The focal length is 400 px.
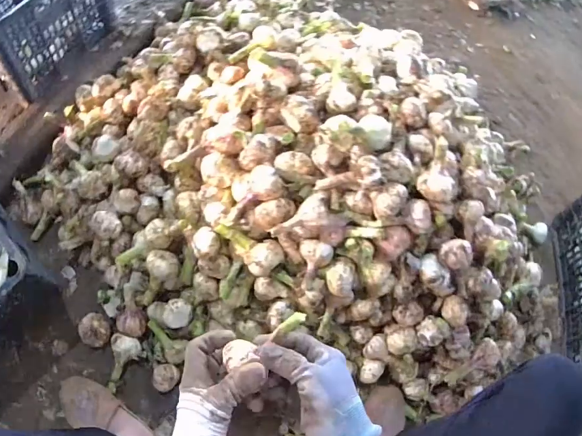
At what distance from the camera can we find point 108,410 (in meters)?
0.510

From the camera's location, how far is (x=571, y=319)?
2.444 ft

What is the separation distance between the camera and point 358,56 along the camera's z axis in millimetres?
682

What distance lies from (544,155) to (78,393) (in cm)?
126.0

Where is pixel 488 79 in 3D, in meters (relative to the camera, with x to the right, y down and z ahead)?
(0.609, -0.445, 1.086)

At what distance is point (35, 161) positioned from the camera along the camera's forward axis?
0.693 metres

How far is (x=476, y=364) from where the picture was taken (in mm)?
589

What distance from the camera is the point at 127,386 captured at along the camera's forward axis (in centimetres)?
57.9

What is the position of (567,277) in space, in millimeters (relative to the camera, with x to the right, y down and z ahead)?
(666, 109, 787)

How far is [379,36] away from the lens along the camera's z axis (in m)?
0.814

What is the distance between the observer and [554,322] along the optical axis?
2.483 feet

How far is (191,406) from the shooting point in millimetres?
331

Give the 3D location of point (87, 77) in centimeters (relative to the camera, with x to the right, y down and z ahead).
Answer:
(-43.7, -33.2, 77.6)

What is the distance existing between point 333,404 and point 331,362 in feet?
0.164
